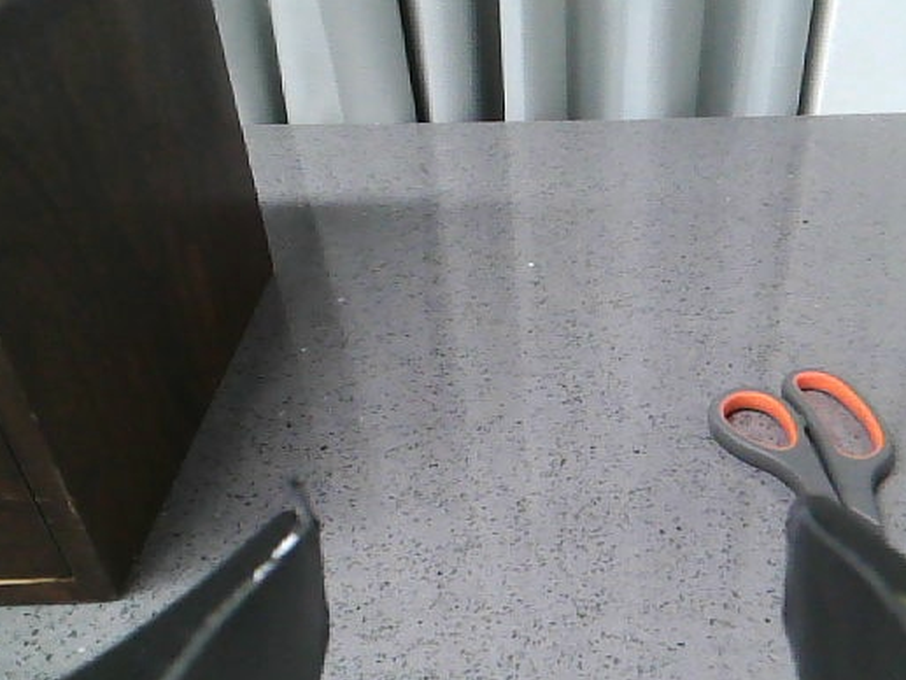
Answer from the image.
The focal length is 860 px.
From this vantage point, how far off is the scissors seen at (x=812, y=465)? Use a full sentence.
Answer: The camera sees the scissors seen at (x=812, y=465) at a depth of 37.6 cm.
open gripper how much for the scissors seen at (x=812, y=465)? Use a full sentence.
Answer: The breadth of the scissors seen at (x=812, y=465) is about 8.2 cm.
